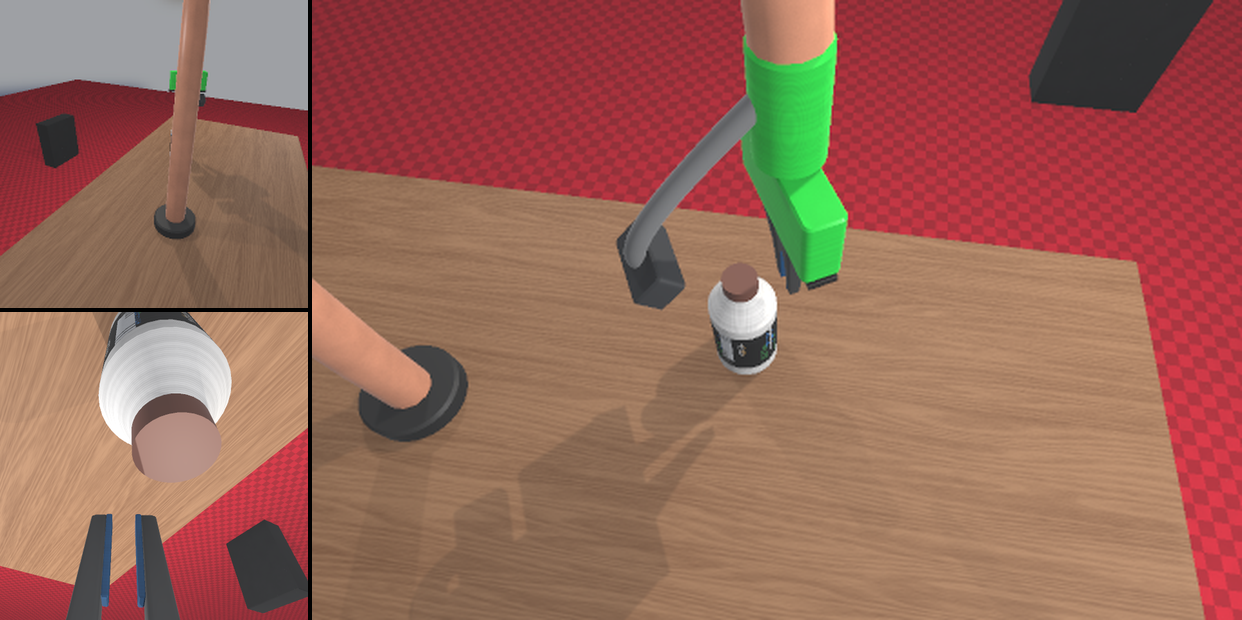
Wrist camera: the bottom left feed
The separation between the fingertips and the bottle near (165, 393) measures 5.4 cm.
